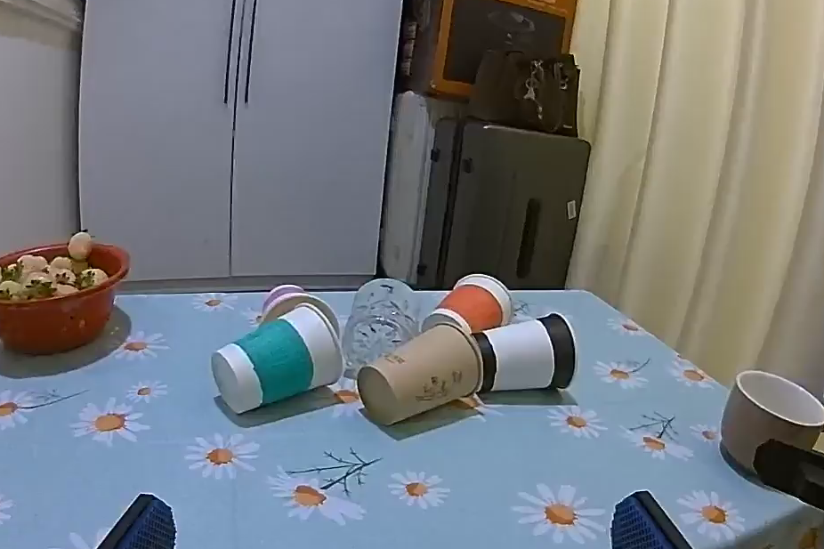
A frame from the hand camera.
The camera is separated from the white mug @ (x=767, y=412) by 382 mm.
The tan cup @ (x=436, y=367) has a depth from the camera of 439 mm.
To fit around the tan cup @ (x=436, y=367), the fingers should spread 56 mm.
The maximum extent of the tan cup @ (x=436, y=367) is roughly 104 mm.
